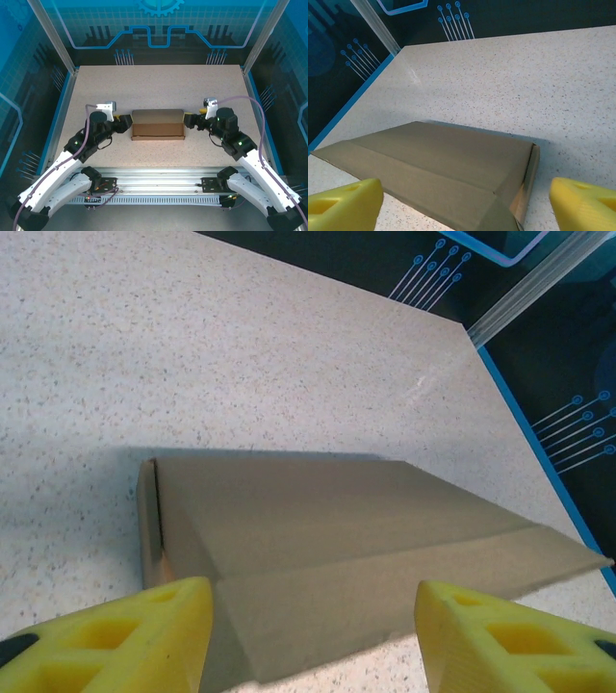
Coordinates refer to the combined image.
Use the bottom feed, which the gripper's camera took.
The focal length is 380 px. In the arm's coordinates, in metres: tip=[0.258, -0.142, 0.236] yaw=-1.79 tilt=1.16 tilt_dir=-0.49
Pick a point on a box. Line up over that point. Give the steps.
Box: at (326, 539)
Where the gripper would land: (235, 634)
Offset right in the image: about 0.057 m
Offset up in the image: about 0.060 m
Image right, in the arm's axes = (cos(yaw), sin(yaw)) = (cos(-1.79), sin(-1.79)) = (-0.217, -0.976)
Image up, in the arm's axes = (-sin(yaw), cos(yaw)) = (0.976, -0.217)
Move = offset right * image right + offset up * image up = 0.057 * (-0.217, -0.976) + 0.060 * (0.976, -0.217) = (0.046, -0.069) m
Goal = tip + move = (0.258, -0.142) + (0.046, -0.069) = (0.304, -0.211) m
Length of the move = sqrt(0.046^2 + (-0.069)^2) = 0.083 m
Lined up before the move (within 0.02 m)? 0.083 >= 0.02, so no
